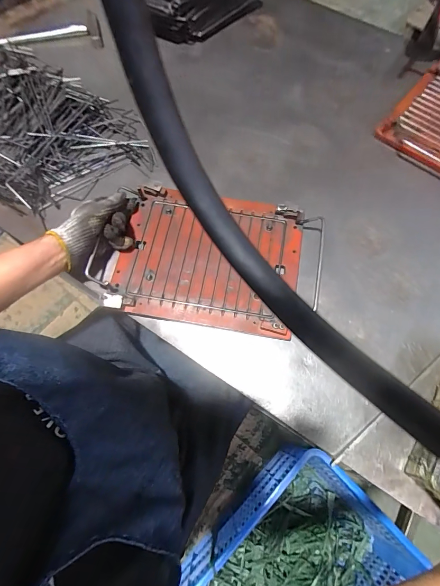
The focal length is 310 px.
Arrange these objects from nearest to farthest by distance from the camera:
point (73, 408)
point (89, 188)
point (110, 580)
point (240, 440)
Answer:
1. point (110, 580)
2. point (73, 408)
3. point (89, 188)
4. point (240, 440)

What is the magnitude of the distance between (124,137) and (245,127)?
0.822 feet

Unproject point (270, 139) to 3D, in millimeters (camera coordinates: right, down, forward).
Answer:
(105, -315, 643)

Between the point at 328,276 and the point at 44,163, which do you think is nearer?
the point at 328,276

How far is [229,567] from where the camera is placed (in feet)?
2.886

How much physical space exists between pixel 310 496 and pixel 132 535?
38.61 inches

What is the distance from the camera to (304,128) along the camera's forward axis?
64.0cm

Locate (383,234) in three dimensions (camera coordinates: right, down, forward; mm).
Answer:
(295, -105, 553)

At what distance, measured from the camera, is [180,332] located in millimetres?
504

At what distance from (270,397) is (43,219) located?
20.06 inches

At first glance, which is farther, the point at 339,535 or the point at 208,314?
the point at 339,535

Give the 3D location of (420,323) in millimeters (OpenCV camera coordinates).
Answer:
(327, 49, 498)

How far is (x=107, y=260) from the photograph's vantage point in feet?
1.769

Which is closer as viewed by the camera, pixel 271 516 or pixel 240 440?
pixel 271 516

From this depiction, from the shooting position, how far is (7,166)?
563 millimetres

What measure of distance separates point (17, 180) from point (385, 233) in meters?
0.659

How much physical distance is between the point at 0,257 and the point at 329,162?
0.586 metres

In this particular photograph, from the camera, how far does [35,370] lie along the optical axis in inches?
10.98

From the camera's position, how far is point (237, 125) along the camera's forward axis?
0.657 m

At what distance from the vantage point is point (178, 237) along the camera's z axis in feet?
1.797

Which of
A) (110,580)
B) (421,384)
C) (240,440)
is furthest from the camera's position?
(240,440)

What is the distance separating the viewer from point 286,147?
63.4cm

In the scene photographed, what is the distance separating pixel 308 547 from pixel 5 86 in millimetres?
1384
